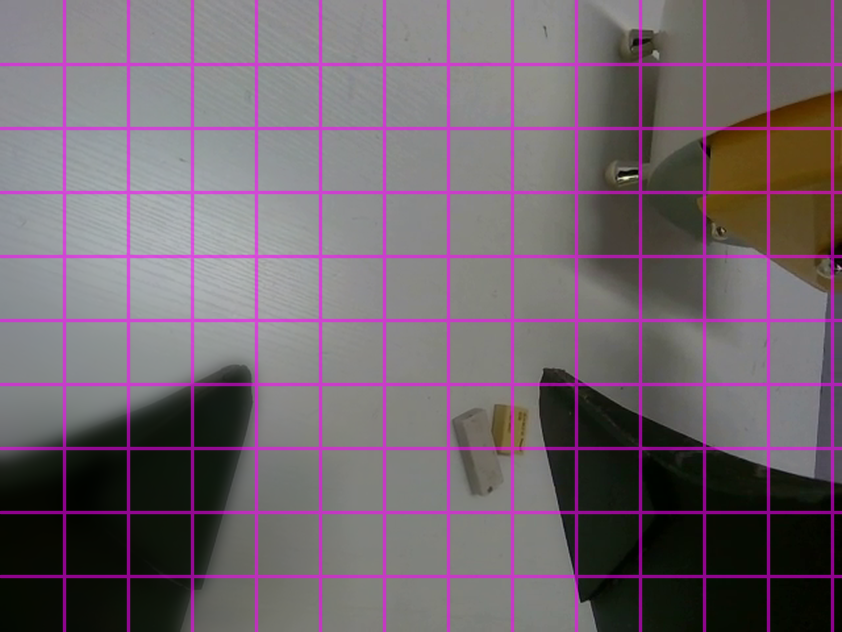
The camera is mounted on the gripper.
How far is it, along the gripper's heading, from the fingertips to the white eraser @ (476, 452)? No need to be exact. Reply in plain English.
7 centimetres or so.

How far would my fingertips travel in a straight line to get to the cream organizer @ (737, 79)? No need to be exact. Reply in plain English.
Close to 34 centimetres.

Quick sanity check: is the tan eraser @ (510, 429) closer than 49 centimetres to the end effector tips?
Yes.

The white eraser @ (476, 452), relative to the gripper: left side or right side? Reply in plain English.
My answer: right.

